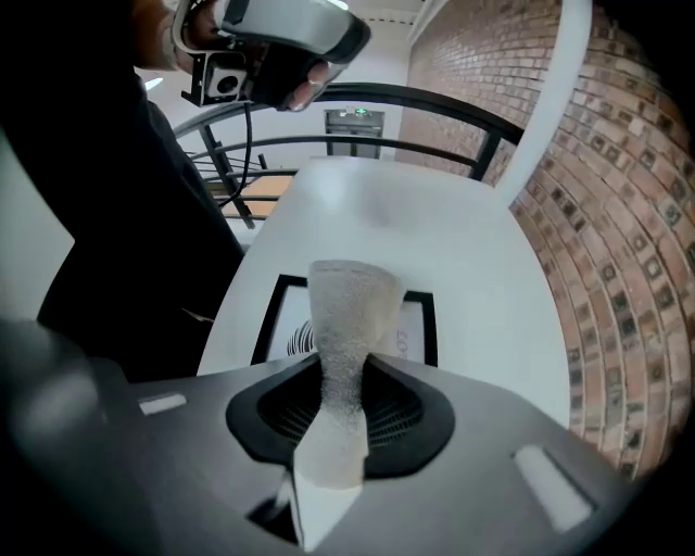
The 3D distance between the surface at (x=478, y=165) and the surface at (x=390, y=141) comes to 40.8 cm.
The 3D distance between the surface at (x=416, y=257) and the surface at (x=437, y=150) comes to 66.3 cm.
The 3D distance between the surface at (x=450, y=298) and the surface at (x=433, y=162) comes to 188.8 cm.
